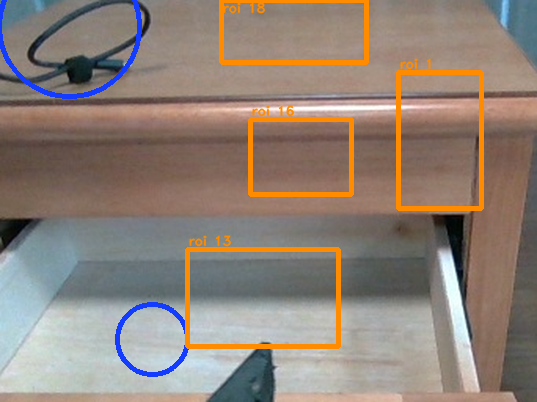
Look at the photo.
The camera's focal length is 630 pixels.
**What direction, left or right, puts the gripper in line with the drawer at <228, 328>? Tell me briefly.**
Left, I think.

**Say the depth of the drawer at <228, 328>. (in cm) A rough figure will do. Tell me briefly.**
Maybe 50 cm.

